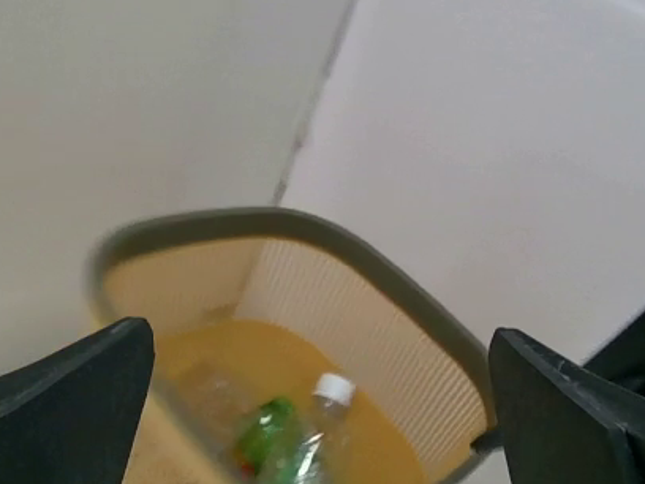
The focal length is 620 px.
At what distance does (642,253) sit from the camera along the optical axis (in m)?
0.545

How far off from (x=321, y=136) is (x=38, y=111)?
338mm

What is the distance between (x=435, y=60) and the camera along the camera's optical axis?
0.639m

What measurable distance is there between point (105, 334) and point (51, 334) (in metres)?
0.571

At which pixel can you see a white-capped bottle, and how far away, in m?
[332,396], 0.513 m

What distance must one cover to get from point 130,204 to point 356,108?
26.9cm

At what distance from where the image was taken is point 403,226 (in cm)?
69.7

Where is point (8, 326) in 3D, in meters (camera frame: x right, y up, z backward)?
(-0.301, -0.081, -0.599)

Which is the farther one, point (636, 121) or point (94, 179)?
point (94, 179)

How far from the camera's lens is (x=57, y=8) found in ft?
1.491

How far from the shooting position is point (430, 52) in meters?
0.640

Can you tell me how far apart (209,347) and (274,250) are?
10.2cm

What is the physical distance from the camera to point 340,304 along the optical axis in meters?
0.516

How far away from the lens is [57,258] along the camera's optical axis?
0.594 metres

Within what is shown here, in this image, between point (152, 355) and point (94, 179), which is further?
point (94, 179)

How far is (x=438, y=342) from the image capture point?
0.463 m

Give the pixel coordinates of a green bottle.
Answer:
[267, 435]

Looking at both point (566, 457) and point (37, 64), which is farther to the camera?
point (37, 64)

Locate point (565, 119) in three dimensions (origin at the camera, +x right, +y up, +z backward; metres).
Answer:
(0.223, 0.112, -0.568)
